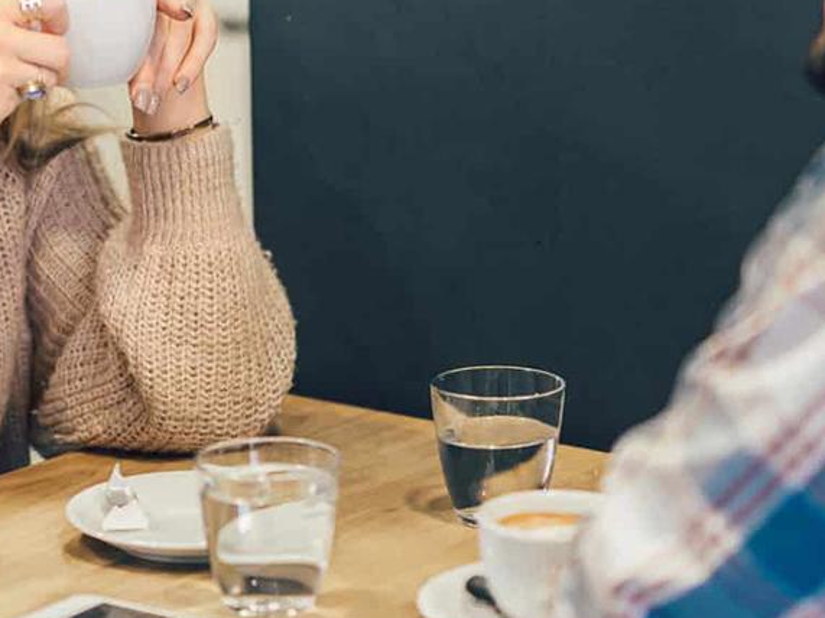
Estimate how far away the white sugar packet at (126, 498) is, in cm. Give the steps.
Edges: (117, 461), (117, 532)
Physical span ≈ 4.8 cm
Apparent span = 532 - 461 = 71 px
Focal length ≈ 2130 px
Depth = focal length × physical span / apparent span = 2130 × 4.8 / 71 = 144.0 cm
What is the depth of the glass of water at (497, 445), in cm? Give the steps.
Edges: (469, 366), (469, 524)
Physical span ≈ 11.0 cm
Apparent span = 524 - 366 = 158 px
Depth = focal length × physical span / apparent span = 2130 × 11.0 / 158 = 148.3 cm
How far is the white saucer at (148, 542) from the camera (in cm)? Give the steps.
Edges: (63, 515), (202, 515)
Physical span ≈ 9.6 cm
Apparent span = 202 - 63 = 139 px
Depth = focal length × physical span / apparent span = 2130 × 9.6 / 139 = 147.1 cm
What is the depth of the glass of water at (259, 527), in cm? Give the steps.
Edges: (268, 436), (268, 617)
Physical span ≈ 10.9 cm
Apparent span = 617 - 436 = 181 px
Depth = focal length × physical span / apparent span = 2130 × 10.9 / 181 = 128.3 cm
